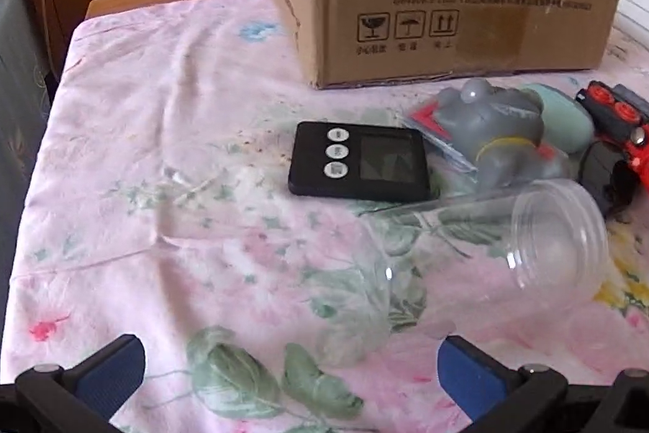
Seen from the camera, the offset of the floral cloth near (186, 160) from the mint-green case near (567, 118) is 22.1 centimetres left, 2.9 centimetres down and 0.7 centimetres forward.
For it to be horizontally centred in the picture, the cardboard box near (453, 23) would have to travel to the left.
The horizontal direction the black timer near (359, 160) must move in the image to reach the mint-green case near (567, 118) is right.
Toward the floral cloth near (186, 160), the cardboard box near (453, 23) must move in the image in this vertical direction: down.
Toward the black timer near (359, 160), the cardboard box near (453, 23) must move in the image in this vertical direction: down.
